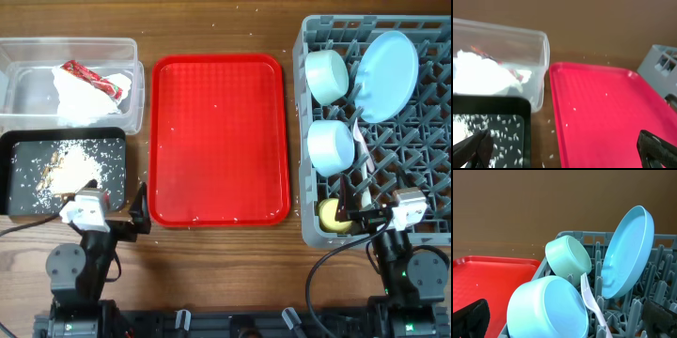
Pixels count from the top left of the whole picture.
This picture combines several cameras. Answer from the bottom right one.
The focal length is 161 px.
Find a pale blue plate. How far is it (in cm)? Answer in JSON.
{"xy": [630, 248], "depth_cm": 33.9}
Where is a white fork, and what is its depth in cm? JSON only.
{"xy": [591, 298], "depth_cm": 23.6}
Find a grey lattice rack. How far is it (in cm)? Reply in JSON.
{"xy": [674, 285], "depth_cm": 33.3}
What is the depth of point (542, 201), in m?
0.588
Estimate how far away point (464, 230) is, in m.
0.681
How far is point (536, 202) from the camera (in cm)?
59.4
